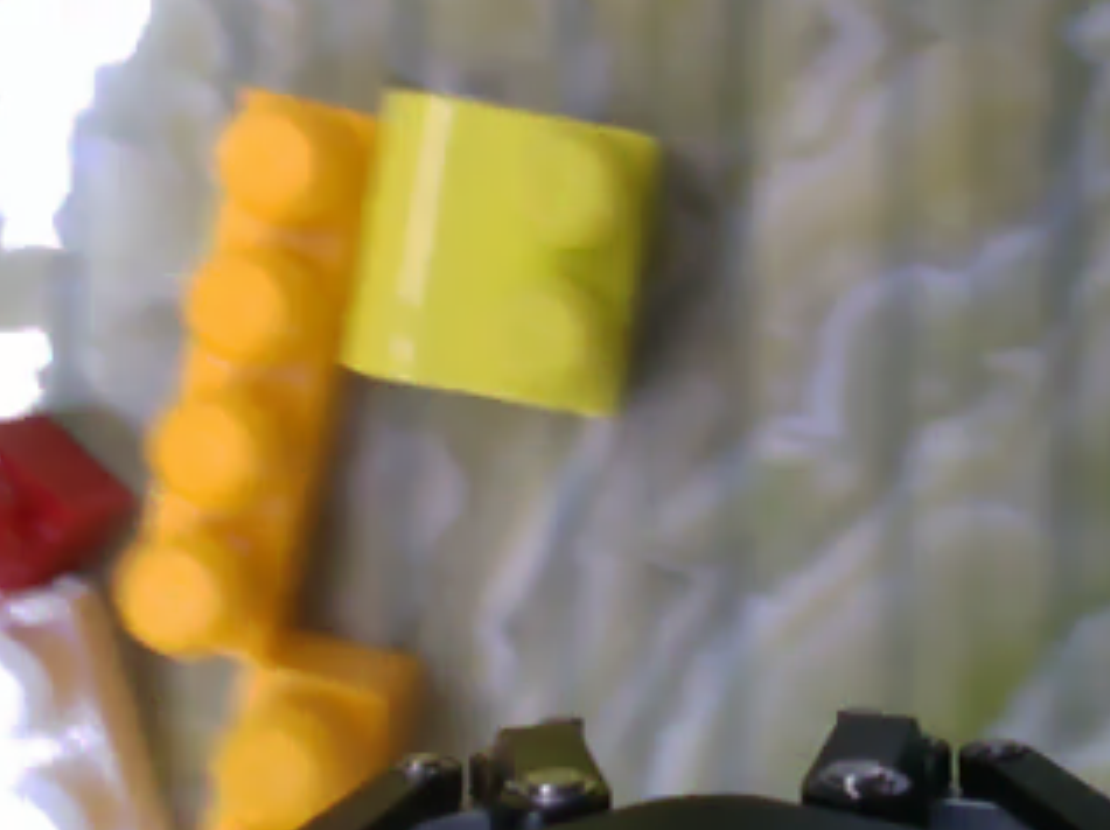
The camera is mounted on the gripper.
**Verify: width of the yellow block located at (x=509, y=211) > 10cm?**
no

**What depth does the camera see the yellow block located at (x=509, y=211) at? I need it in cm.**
33.3cm

